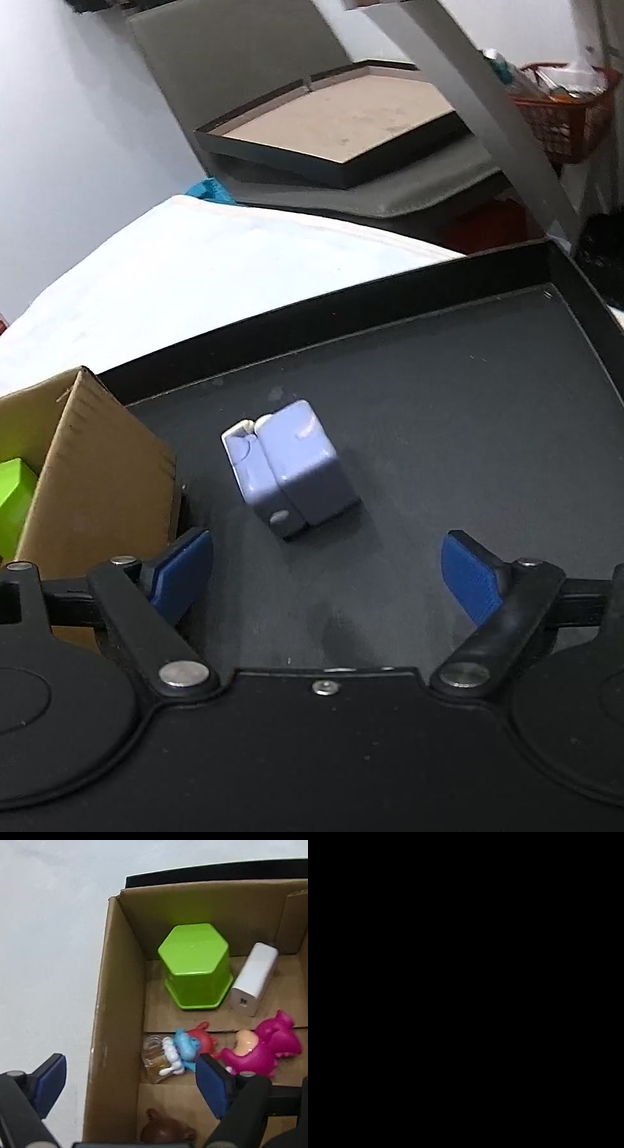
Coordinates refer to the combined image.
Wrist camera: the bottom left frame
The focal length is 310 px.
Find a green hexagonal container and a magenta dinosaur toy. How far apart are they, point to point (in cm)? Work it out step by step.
Green hexagonal container: pixel (194, 962), depth ≈ 20.7 cm
Magenta dinosaur toy: pixel (265, 1045), depth ≈ 19.8 cm
Gap across the image ≈ 7.6 cm
Depth gap = 20.7 - 19.8 = 0.9 cm
Straight-line distance = √(gap across the image² + depth gap²) = √(7.6² + 0.9²) = 7.7 cm
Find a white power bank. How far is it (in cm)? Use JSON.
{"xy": [254, 979], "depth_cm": 20.7}
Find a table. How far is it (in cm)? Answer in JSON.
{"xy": [20, 884], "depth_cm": 41.6}
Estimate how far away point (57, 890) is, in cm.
38.2
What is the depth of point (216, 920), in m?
0.217
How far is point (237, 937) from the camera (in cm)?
23.1
